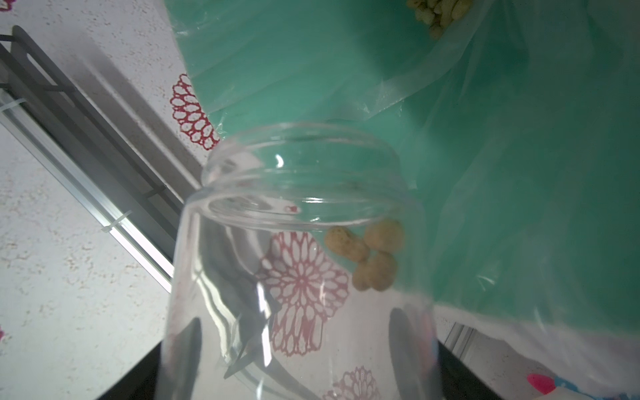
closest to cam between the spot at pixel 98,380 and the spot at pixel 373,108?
spot at pixel 373,108
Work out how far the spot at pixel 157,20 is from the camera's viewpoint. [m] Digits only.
0.410
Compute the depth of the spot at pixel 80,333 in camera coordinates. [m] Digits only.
0.329
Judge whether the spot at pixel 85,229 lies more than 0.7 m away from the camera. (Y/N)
N
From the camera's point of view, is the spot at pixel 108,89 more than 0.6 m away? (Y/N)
N
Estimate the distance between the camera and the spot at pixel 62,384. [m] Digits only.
0.318
